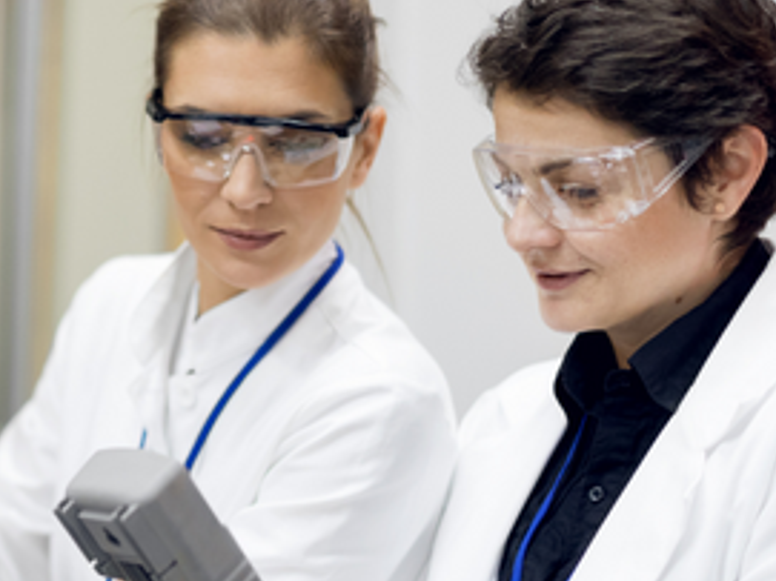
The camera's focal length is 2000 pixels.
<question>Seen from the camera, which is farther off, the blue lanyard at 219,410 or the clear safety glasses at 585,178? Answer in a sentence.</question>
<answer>Comparing how far the blue lanyard at 219,410 and the clear safety glasses at 585,178 are from the camera, the farther is the blue lanyard.</answer>
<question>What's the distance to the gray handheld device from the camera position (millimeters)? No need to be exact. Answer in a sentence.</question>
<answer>The gray handheld device lies at roughly 998 millimeters from the camera.</answer>
